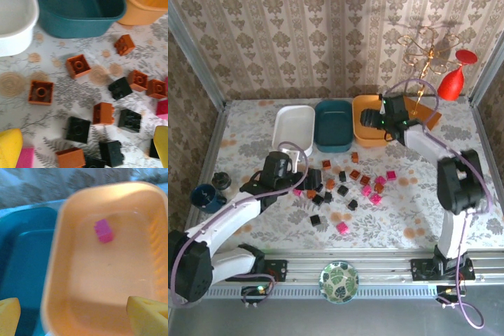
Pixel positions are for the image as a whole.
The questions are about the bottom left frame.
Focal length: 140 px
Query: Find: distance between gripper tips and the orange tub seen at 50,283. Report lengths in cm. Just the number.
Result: 10.7
